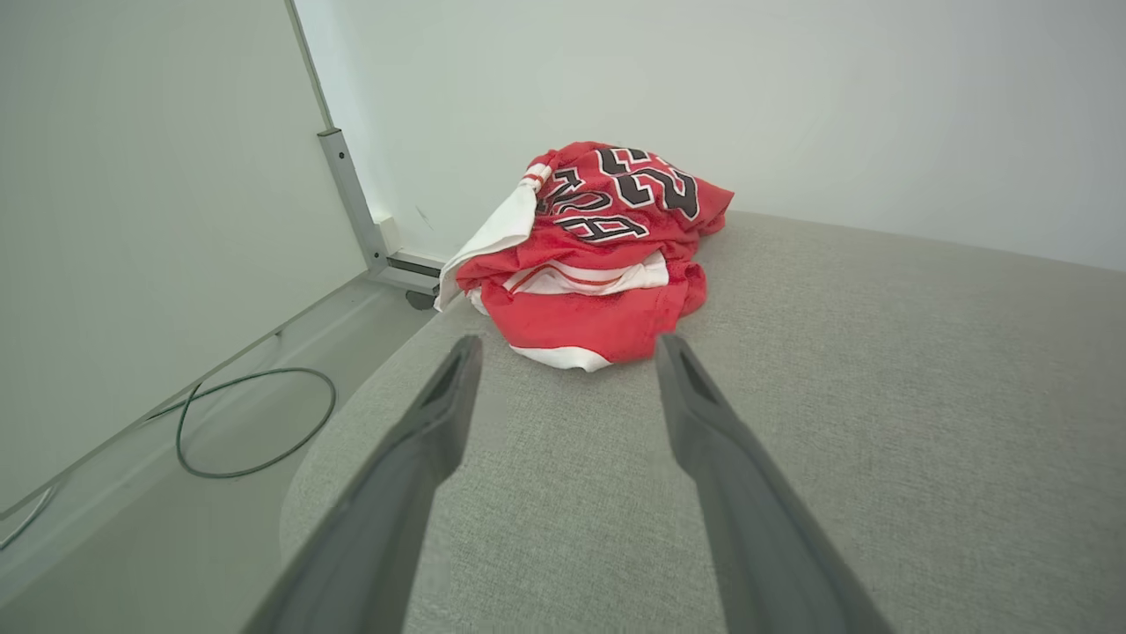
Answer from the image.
how wide would u say the garment is
(Unit: millimetres)
176 mm
